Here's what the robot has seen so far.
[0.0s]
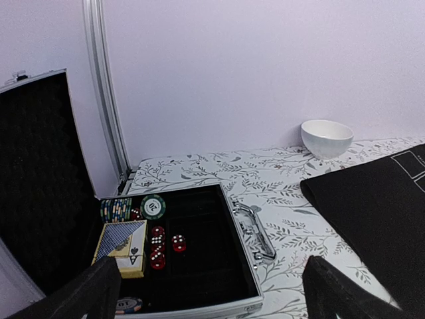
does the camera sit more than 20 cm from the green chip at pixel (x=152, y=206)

yes

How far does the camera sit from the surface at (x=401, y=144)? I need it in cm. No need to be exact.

49

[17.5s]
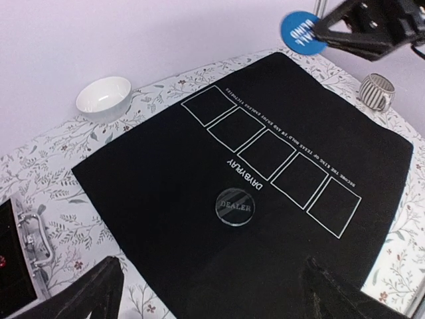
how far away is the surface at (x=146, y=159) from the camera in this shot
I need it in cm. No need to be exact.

38

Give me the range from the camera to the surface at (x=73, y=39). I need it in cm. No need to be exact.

34

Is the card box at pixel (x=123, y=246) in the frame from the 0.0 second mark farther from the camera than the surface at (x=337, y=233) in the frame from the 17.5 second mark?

no

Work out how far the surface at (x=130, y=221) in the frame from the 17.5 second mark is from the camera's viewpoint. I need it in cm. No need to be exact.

32

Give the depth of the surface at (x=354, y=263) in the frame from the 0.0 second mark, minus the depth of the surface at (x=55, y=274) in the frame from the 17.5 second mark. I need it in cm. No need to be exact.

-4

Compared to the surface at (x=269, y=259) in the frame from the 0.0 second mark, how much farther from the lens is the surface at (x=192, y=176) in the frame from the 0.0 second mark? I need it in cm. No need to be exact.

19

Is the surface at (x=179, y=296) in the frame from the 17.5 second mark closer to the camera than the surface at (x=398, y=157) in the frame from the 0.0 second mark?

yes

